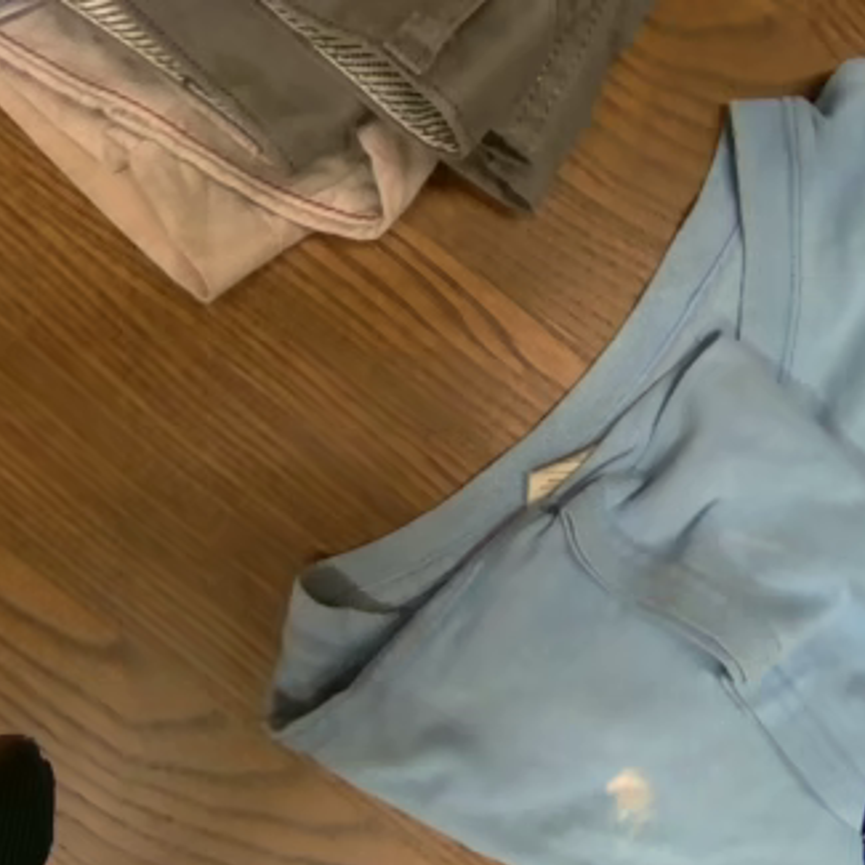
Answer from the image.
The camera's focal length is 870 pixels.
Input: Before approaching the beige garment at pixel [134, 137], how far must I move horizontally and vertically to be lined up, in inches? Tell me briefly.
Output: 3.8 inches left and 2.1 inches up, roughly.
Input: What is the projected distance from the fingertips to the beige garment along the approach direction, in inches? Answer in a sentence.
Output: It's 7.7 inches.
